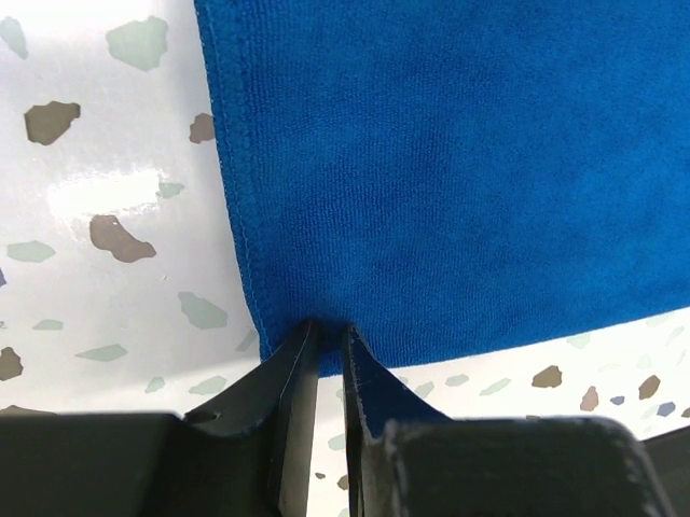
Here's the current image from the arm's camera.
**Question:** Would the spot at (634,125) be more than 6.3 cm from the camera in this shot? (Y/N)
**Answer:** Y

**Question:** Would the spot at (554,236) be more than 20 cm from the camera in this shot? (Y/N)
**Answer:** N

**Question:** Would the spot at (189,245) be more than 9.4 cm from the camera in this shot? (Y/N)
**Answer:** Y

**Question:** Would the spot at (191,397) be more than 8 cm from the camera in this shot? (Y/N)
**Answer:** Y

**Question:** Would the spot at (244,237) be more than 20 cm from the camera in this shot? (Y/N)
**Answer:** N

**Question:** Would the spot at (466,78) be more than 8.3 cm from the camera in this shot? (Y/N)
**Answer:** Y

